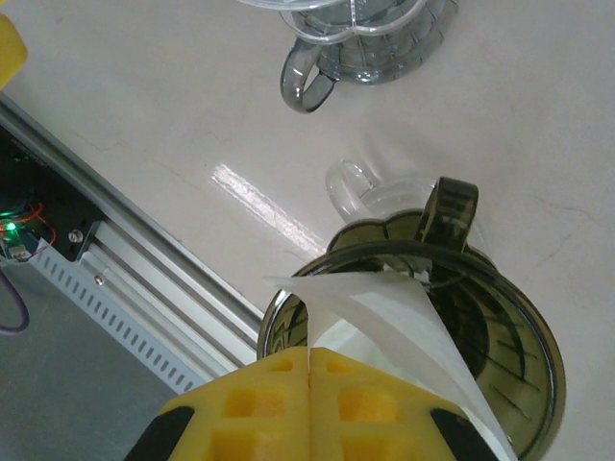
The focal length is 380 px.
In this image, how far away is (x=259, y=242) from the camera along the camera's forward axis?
13.08 inches

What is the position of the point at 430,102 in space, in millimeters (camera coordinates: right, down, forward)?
(88, -90, 264)

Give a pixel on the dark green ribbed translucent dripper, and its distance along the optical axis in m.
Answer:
[533,370], 0.128 m

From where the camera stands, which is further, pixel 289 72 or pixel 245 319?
pixel 245 319

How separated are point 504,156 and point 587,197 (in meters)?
0.060

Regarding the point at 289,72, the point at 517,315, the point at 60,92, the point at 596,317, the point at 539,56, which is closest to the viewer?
the point at 517,315

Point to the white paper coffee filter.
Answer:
(384, 317)

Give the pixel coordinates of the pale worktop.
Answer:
(144, 96)

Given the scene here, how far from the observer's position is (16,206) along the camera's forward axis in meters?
0.373

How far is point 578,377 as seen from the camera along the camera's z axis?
28.1cm

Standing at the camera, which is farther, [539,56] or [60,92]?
[60,92]

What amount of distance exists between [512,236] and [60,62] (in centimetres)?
41.7

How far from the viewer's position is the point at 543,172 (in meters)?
0.254

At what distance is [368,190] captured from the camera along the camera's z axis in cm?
29.2

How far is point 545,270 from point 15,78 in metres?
0.501

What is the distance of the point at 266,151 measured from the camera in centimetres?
30.9

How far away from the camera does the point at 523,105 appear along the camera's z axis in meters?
0.248

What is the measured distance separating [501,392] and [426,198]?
0.163 metres

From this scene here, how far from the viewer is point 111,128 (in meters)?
0.349

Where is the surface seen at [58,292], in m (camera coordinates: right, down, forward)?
(-0.283, 0.071, 0.428)
